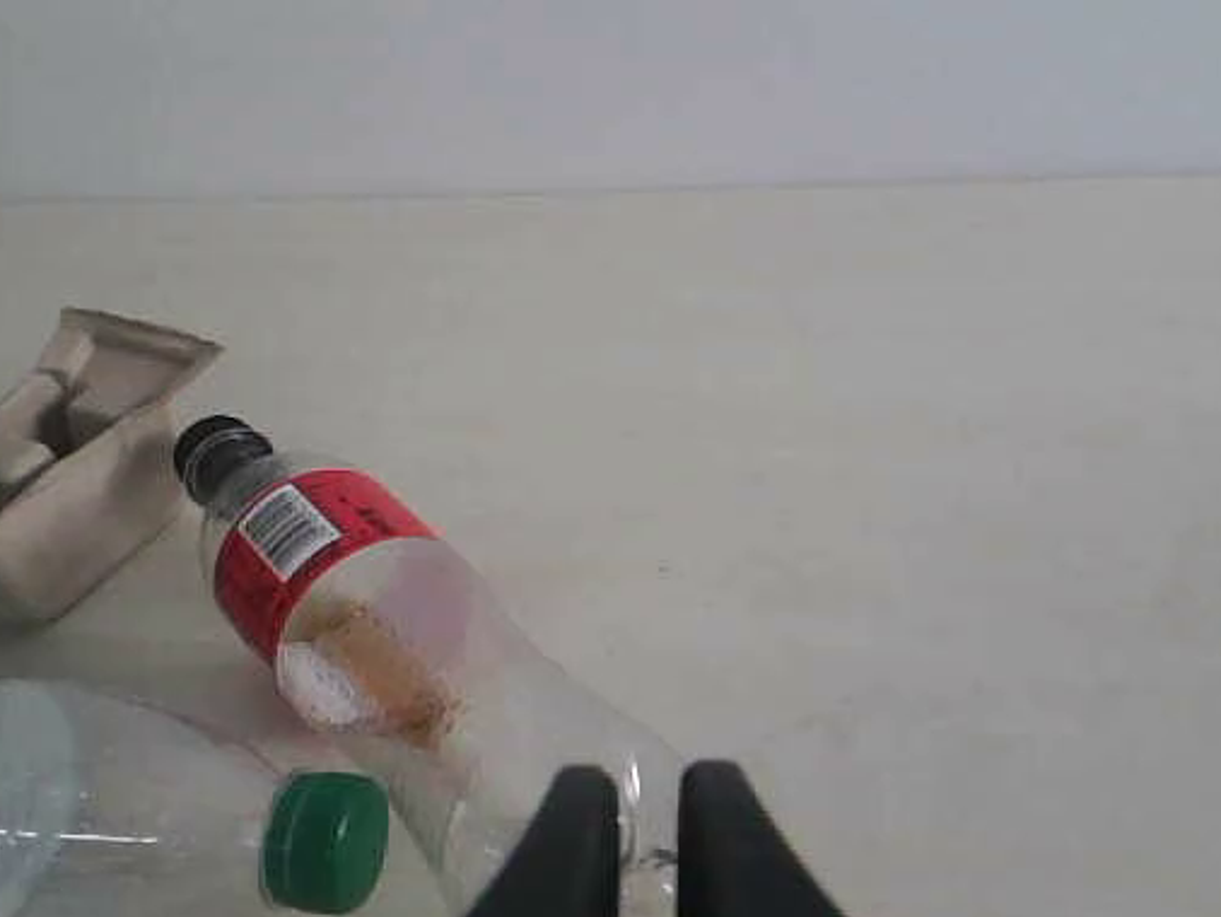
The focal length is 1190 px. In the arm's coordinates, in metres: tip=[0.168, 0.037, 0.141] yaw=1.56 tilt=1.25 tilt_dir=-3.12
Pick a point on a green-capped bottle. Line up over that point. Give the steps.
Green-capped bottle: pixel (32, 809)
Going straight down, the gripper lands: below the picture
Gap right in the picture ≈ -0.154 m
Gap up in the picture ≈ 0.105 m
Picture right, in the arm's axes = (cos(yaw), sin(yaw)) = (cos(1.56), sin(1.56)) = (0.011, 1.000)
Picture up, in the arm's axes = (-sin(yaw), cos(yaw)) = (-1.000, 0.011)
Move = gap right × picture right + gap up × picture up = -0.154 × (0.011, 1.000) + 0.105 × (-1.000, 0.011) = (-0.107, -0.153) m
Goal = tip + move = (0.168, 0.037) + (-0.107, -0.153) = (0.061, -0.116) m
Distance to move = √((-0.107)² + (-0.153)²) = 0.187 m
Lined up before the move (within 0.02 m)? 0.187 ≥ 0.02, so no
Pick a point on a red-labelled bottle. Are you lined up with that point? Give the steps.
Red-labelled bottle: pixel (370, 616)
Going straight down, the gripper lands: below the picture
Gap right in the picture ≈ -0.083 m
Gap up in the picture ≈ 0.160 m
Picture right, in the arm's axes = (cos(yaw), sin(yaw)) = (cos(1.56), sin(1.56)) = (0.011, 1.000)
Picture up, in the arm's axes = (-sin(yaw), cos(yaw)) = (-1.000, 0.011)
Move = gap right × picture right + gap up × picture up = -0.083 × (0.011, 1.000) + 0.160 × (-1.000, 0.011) = (-0.161, -0.081) m
Goal = tip + move = (0.168, 0.037) + (-0.161, -0.081) = (0.007, -0.044) m
Distance to move = √((-0.161)² + (-0.081)²) = 0.180 m
Lined up (within 0.02 m)? 0.180 ≥ 0.02, so no
